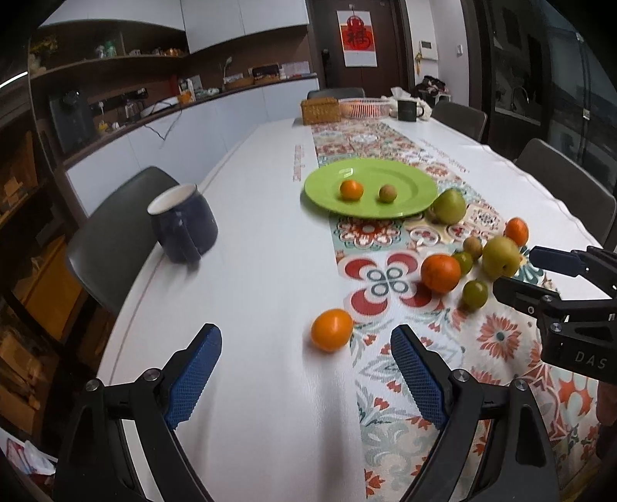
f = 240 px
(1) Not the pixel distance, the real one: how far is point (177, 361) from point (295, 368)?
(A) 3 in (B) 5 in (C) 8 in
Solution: (B)
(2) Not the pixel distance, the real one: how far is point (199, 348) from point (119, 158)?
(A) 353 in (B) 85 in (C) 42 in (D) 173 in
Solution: (C)
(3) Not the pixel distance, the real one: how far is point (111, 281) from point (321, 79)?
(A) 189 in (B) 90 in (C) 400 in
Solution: (B)
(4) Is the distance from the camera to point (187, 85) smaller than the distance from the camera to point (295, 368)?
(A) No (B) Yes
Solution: (A)
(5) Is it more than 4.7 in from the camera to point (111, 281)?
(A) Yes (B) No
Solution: (A)
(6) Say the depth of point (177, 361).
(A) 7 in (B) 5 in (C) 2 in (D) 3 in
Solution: (D)
